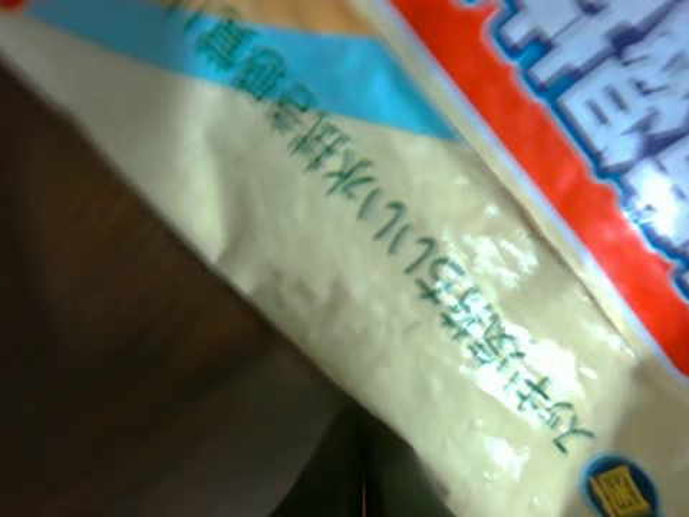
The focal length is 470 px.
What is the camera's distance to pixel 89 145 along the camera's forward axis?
0.091m

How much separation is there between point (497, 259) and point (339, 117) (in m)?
0.041

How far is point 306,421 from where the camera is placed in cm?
9.8

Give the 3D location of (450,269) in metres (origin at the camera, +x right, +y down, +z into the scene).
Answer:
(0.021, 0.002, 0.090)

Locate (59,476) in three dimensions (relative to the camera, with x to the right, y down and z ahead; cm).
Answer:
(-6.2, 4.7, 10.3)

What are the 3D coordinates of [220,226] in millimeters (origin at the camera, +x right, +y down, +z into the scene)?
(-24, -6, 90)

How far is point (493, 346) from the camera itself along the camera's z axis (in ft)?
0.299

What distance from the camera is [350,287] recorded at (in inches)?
3.53

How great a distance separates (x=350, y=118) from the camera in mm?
87

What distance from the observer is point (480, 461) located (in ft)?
0.307

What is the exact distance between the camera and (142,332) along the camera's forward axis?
0.317ft

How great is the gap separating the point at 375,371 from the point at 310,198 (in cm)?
3.6

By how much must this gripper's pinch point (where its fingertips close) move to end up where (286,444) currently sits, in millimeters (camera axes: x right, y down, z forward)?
(-16, 5, 4)

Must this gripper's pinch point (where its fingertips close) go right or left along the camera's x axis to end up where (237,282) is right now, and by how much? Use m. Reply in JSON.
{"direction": "left", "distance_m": 0.024}

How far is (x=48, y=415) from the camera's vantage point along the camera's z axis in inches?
3.96

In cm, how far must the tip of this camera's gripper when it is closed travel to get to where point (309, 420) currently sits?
1.1

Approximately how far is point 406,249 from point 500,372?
3.1cm

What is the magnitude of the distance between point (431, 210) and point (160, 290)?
0.056m

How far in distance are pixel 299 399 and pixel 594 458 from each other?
0.063 meters

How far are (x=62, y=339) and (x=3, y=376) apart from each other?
0.051 ft

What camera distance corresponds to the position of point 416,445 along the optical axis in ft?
0.301
